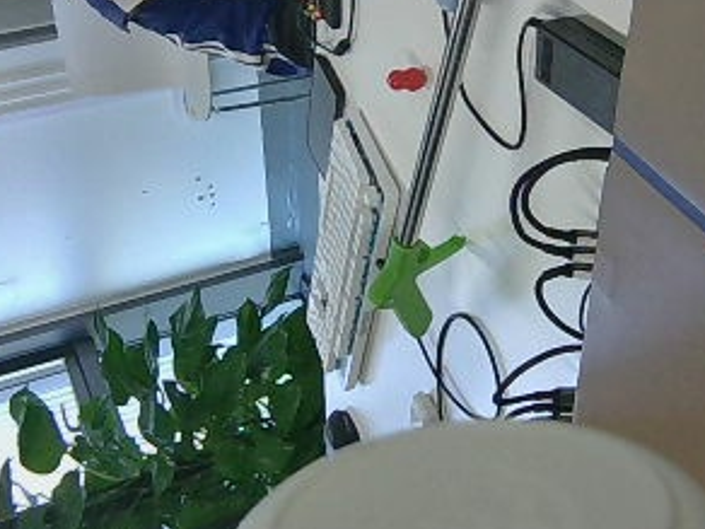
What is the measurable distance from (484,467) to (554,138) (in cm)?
74.5

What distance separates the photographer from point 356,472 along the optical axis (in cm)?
13.4

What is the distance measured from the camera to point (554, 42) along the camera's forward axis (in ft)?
2.521

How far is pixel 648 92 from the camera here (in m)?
0.604

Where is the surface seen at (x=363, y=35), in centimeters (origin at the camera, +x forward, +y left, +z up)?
(116.6, -1.1, 24.1)

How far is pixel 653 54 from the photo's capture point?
1.932 feet

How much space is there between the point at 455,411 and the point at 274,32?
670 mm

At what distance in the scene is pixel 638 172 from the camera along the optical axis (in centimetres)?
63.3

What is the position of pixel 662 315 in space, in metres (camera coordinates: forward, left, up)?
(0.654, -0.182, -0.030)

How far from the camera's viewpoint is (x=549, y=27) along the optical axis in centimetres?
77.6

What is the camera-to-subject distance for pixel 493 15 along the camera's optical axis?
0.890m

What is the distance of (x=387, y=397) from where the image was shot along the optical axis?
141.5 centimetres

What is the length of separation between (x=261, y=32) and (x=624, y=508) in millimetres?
1546

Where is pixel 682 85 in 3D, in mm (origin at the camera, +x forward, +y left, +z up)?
(575, -172, 93)

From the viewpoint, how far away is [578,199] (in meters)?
0.826

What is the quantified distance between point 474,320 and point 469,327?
0.021 meters
